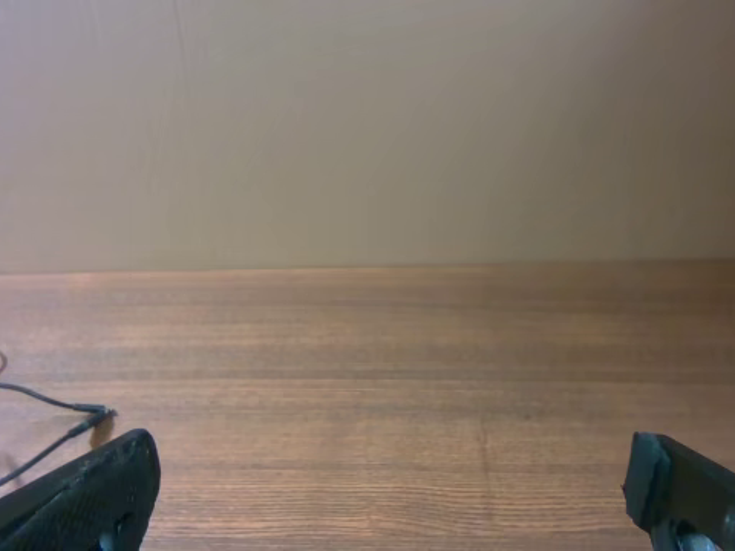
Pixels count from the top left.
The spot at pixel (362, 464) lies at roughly 13.4 inches from the camera.
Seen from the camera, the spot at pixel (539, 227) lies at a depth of 24.0 inches.
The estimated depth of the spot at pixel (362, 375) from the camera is 16.9 inches.
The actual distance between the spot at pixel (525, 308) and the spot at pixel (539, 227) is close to 5.5 inches.
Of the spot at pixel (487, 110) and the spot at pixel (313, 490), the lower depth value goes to the spot at pixel (313, 490).
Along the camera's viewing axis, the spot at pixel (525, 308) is 20.5 inches out.
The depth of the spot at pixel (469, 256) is 24.9 inches.
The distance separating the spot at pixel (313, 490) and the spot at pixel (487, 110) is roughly 17.1 inches.
